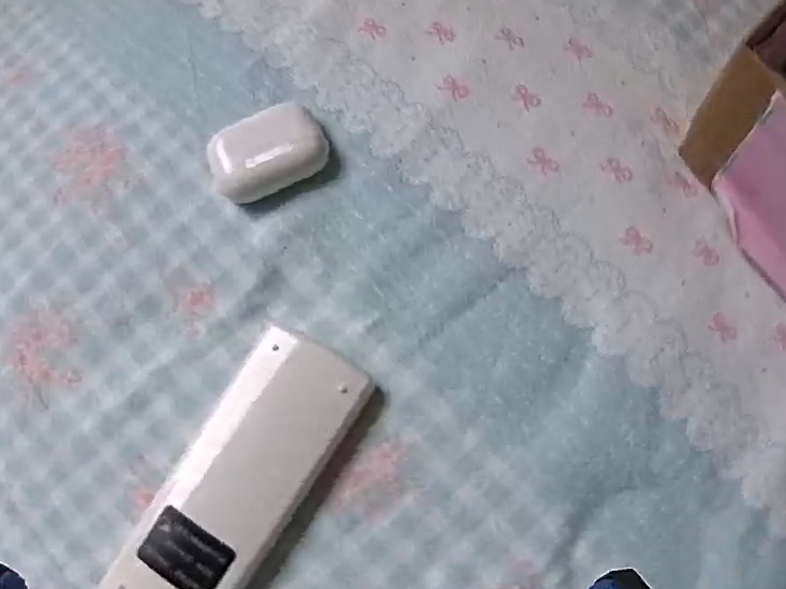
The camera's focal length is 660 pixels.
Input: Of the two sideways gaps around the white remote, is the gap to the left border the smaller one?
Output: Yes.
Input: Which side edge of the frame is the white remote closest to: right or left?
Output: Left.
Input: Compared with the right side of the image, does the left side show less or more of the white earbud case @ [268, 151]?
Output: More.
